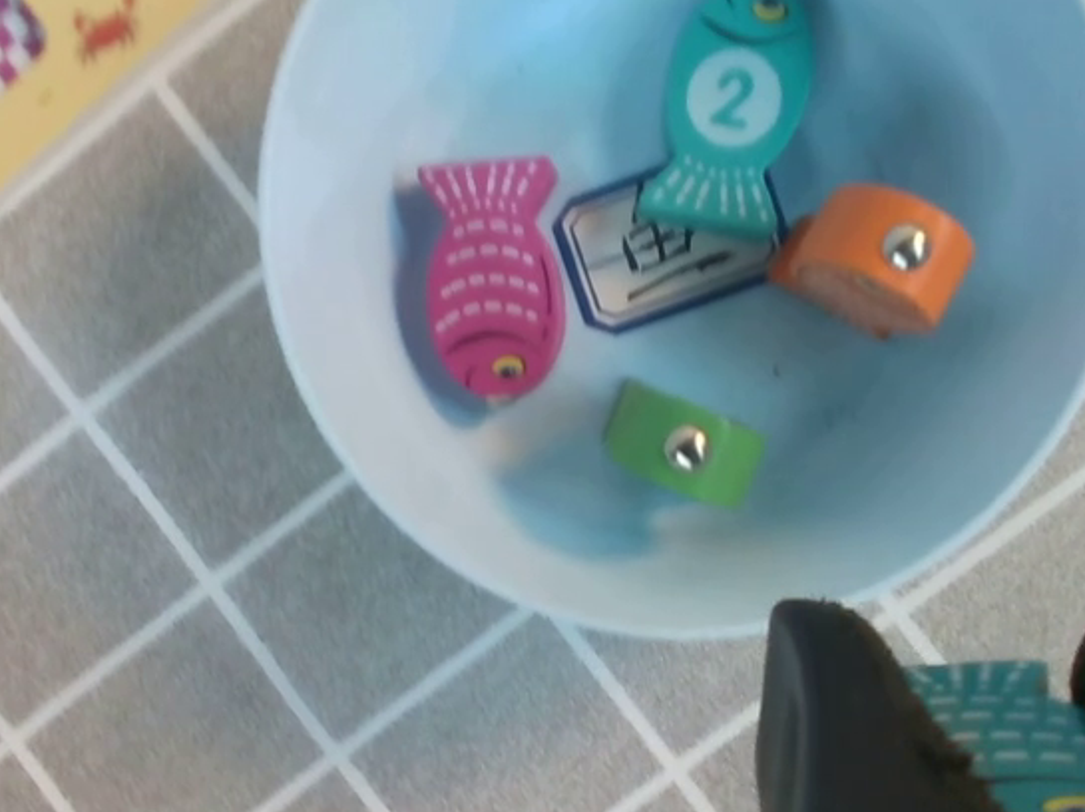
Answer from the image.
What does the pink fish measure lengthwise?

Along its longest axis, the pink fish measures 3.9 cm.

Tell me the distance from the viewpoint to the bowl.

The distance from the camera to the bowl is 18.9 cm.

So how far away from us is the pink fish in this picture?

The camera is separated from the pink fish by 20.3 cm.

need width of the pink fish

The estimated width of the pink fish is 2.2 cm.

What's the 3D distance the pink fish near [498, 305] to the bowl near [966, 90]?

Taking depth into account, the pink fish near [498, 305] and the bowl near [966, 90] are 8.0 cm apart.

